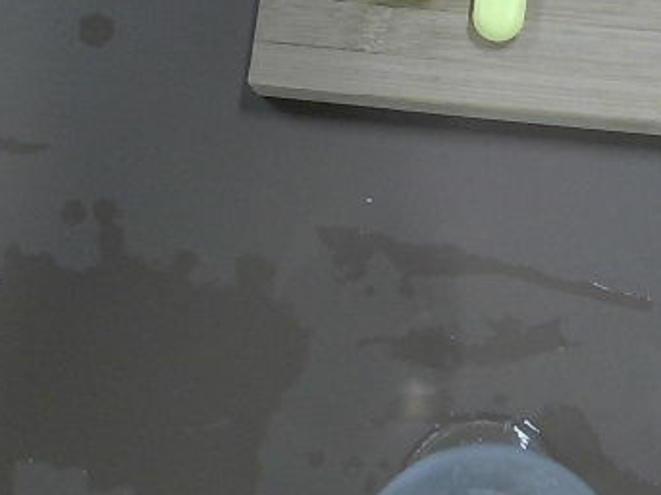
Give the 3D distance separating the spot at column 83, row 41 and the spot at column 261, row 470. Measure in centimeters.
roughly 21.1 cm

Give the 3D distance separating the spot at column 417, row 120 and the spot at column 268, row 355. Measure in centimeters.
roughly 12.2 cm

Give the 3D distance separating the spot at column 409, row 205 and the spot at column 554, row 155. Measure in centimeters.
roughly 6.7 cm

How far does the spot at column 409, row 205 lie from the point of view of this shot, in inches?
roughly 15.4 in

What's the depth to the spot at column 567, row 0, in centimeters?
roughly 37.2 cm

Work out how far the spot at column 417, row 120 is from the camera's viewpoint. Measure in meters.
roughly 0.393 m

